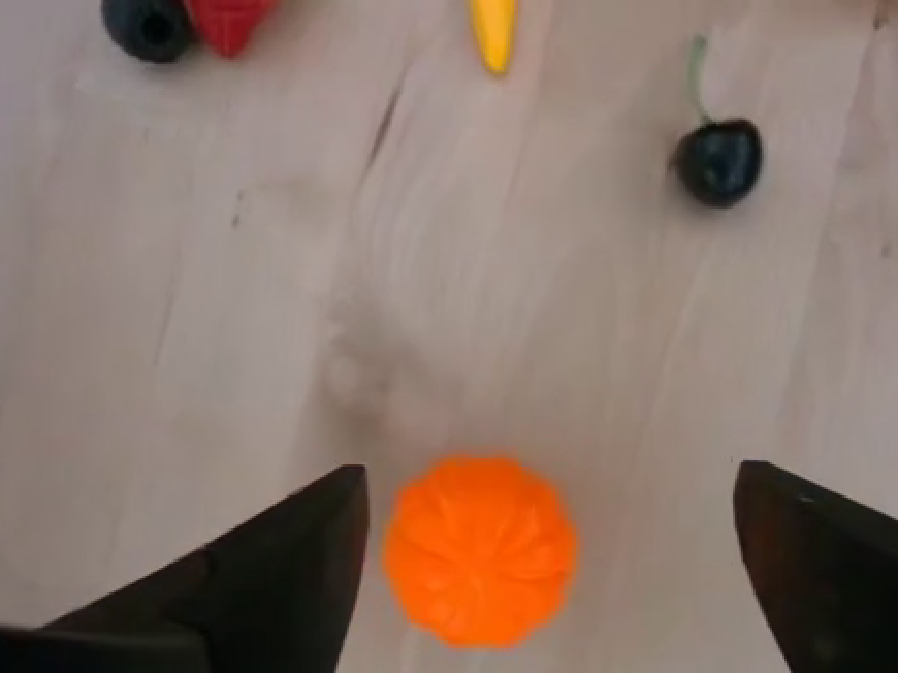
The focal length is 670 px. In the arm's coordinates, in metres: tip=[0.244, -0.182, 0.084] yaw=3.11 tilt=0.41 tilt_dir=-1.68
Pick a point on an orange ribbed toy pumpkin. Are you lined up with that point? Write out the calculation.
Orange ribbed toy pumpkin: at (479, 537)
Spot straight below the gripper: (504, 463)
Offset right in the picture ≈ -0.007 m
Offset up in the picture ≈ -0.018 m
Picture right, in the arm's axes = (cos(yaw), sin(yaw)) = (cos(3.11), sin(3.11)) = (-1.000, 0.032)
Picture up, in the arm's axes = (-sin(yaw), cos(yaw)) = (-0.032, -1.000)
Move = offset right × picture right + offset up × picture up = -0.007 × (-1.000, 0.032) + (-0.018) × (-0.032, -1.000) = (0.008, 0.018) m
New position = tip + move = (0.244, -0.182) + (0.008, 0.018) = (0.252, -0.164) m
Distance to move = √(0.008² + 0.018²) = 0.01970 m
Lined up (within 0.02 m)? 0.01970 < 0.02, so yes
